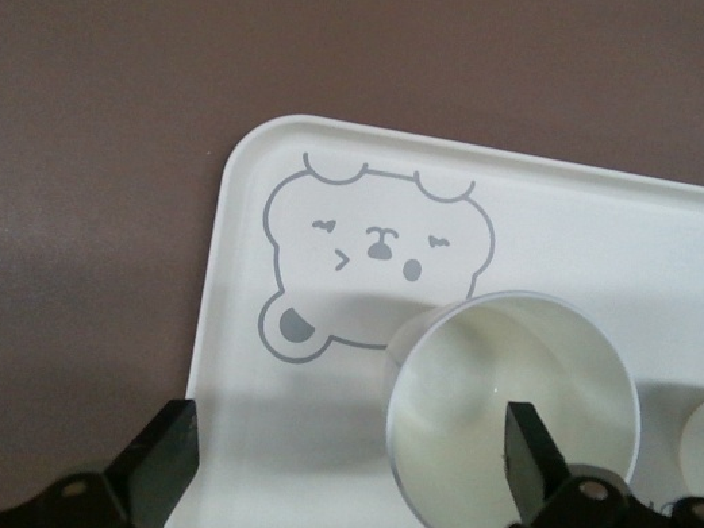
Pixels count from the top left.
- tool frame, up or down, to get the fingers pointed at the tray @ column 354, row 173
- It's up in the gripper's frame.
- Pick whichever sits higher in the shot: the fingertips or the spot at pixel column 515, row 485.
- In the shot, the fingertips appear higher than the spot at pixel column 515, row 485.
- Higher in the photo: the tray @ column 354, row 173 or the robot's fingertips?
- In the photo, the tray @ column 354, row 173 appears higher than the robot's fingertips.
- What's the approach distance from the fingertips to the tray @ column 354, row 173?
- Close to 76 mm.
